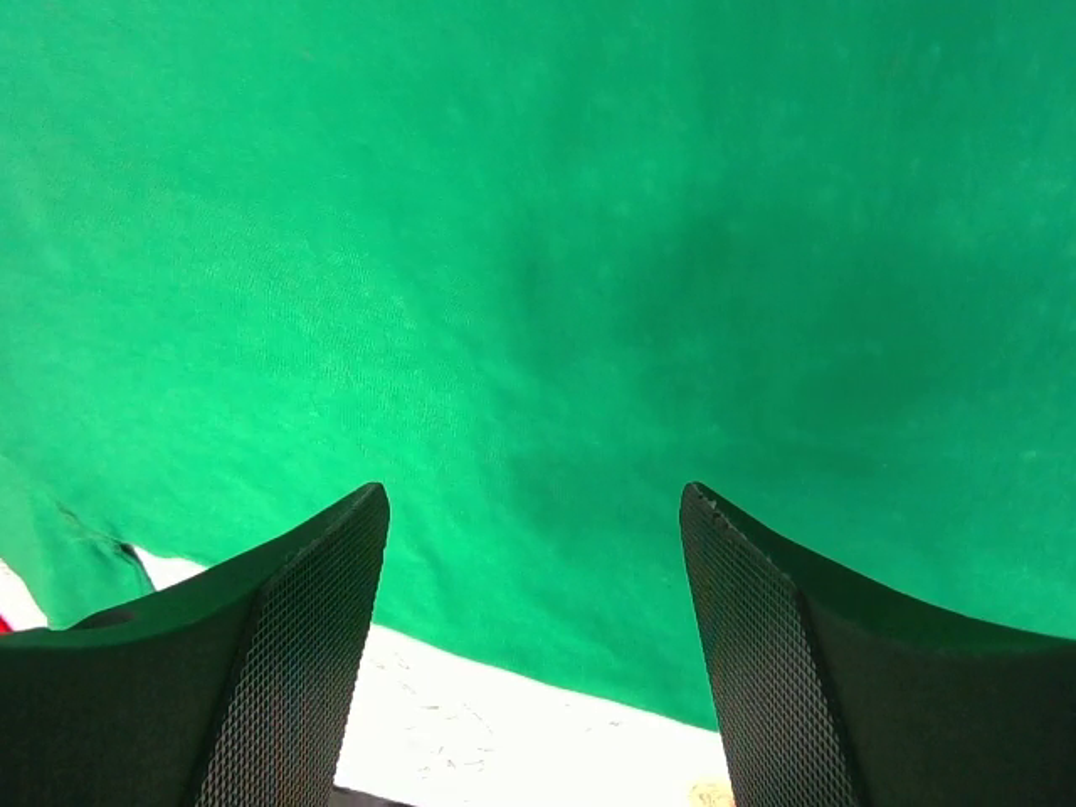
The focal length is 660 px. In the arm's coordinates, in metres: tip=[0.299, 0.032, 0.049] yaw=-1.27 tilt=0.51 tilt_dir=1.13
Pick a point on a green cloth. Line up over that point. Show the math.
Green cloth: pixel (528, 264)
Where the gripper would land: (588, 414)
Gap right in the picture: about -0.016 m
Gap up in the picture: about 0.040 m
Picture right, in the arm's axes = (cos(yaw), sin(yaw)) = (cos(-1.27), sin(-1.27)) = (0.296, -0.955)
Picture up, in the arm's axes = (-sin(yaw), cos(yaw)) = (0.955, 0.296)
Move = gap right * picture right + gap up * picture up = -0.016 * (0.296, -0.955) + 0.040 * (0.955, 0.296) = (0.033, 0.027) m
Goal = tip + move = (0.299, 0.032) + (0.033, 0.027) = (0.332, 0.059) m
Length of the move = sqrt(0.033^2 + 0.027^2) = 0.043 m
Lined up already (within 0.02 m)? 0.043 >= 0.02, so no
